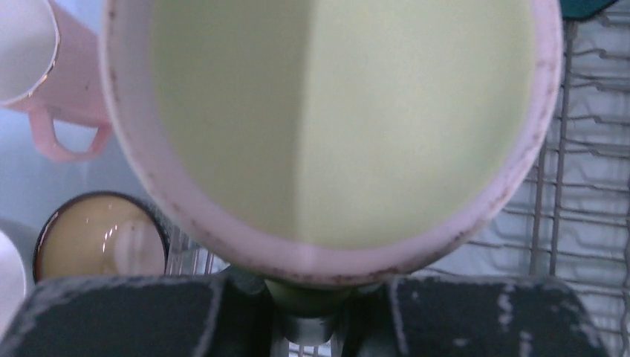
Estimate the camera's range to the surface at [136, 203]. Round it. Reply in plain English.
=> It's about 10 inches away.
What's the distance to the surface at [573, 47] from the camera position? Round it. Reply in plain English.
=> The surface at [573, 47] sits about 11 inches away.
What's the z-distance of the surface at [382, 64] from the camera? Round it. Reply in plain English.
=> 2 inches from the camera.
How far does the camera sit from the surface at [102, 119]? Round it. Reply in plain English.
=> The camera is 10 inches from the surface at [102, 119].
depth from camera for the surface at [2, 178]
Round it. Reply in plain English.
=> It's roughly 13 inches from the lens.
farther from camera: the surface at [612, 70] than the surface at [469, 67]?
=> Yes
